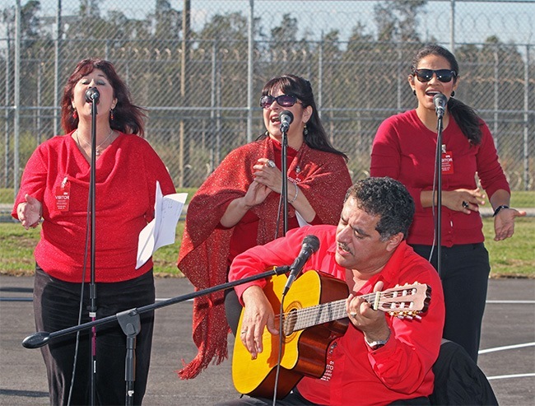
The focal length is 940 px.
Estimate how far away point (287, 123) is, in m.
5.223
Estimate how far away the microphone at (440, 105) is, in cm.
527.3
